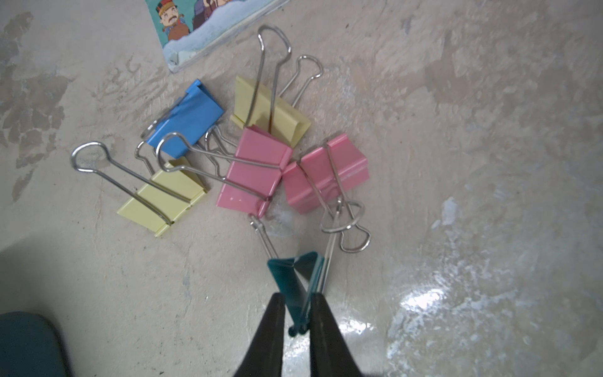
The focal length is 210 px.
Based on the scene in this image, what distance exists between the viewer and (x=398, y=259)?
13.6 cm

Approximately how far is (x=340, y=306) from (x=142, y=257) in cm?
15.6

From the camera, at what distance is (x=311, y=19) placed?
0.517 feet

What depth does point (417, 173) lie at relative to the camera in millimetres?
138

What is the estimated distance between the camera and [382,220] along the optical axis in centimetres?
14.0

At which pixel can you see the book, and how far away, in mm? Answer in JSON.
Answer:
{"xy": [201, 22], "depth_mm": 170}

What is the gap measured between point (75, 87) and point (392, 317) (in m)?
0.32

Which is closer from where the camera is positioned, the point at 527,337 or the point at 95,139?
the point at 527,337

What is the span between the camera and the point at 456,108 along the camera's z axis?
0.447ft

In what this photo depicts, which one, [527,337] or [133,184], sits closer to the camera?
[527,337]

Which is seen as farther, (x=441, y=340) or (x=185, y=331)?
(x=185, y=331)

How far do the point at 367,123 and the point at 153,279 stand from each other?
0.640ft

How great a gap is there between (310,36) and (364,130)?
0.08 meters

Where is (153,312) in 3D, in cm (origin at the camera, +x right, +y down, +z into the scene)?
(-11.1, 9.1, 16.4)

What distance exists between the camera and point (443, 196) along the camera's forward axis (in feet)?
0.44

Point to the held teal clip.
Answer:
(299,283)

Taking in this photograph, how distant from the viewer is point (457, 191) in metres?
0.13

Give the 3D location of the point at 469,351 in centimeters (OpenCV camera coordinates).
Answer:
(10.2, 9.2, 12.6)

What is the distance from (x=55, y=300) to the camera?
180 mm
